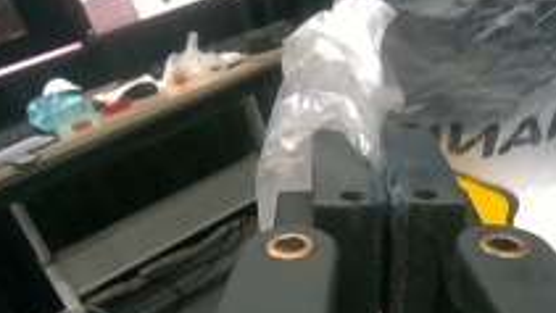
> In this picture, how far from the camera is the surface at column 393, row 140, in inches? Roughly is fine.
4
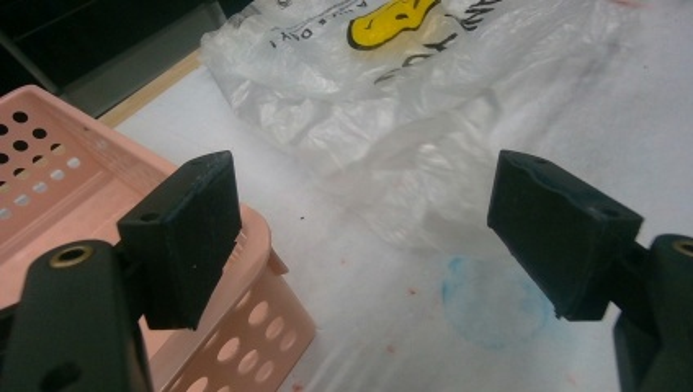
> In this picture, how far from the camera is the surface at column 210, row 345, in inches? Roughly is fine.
4
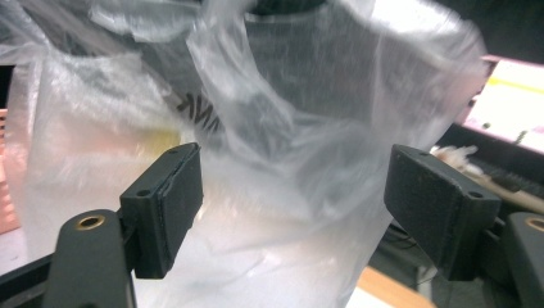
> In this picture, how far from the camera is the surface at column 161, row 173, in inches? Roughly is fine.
3
